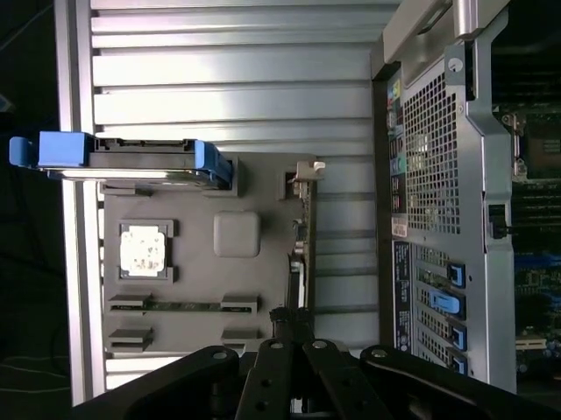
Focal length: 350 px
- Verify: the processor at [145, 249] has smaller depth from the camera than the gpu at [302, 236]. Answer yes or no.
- no
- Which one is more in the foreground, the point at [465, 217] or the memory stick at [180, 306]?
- the point at [465, 217]
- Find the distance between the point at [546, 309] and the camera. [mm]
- approx. 349 millimeters
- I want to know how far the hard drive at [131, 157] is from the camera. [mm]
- approx. 206 millimeters
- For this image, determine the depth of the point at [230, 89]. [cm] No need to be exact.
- approx. 36 centimeters
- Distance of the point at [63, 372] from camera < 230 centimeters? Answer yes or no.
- yes
